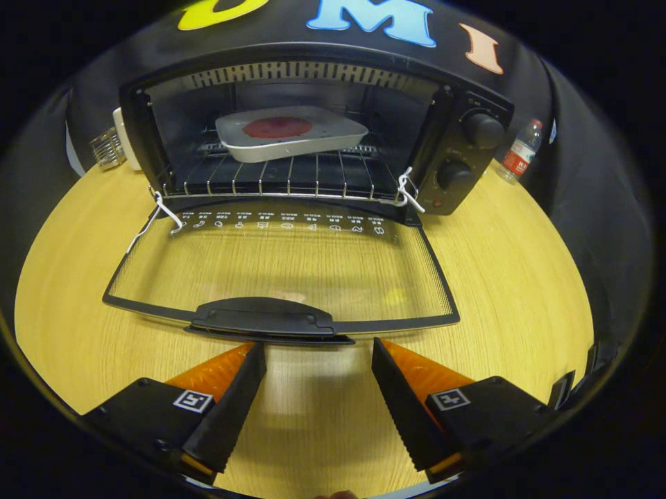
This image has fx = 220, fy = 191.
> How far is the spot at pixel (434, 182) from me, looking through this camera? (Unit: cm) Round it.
19 centimetres
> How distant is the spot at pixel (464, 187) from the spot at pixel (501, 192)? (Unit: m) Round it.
0.31 metres
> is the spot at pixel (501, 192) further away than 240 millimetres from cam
Yes
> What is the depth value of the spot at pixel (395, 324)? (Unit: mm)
143 millimetres
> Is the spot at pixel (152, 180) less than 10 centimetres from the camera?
No
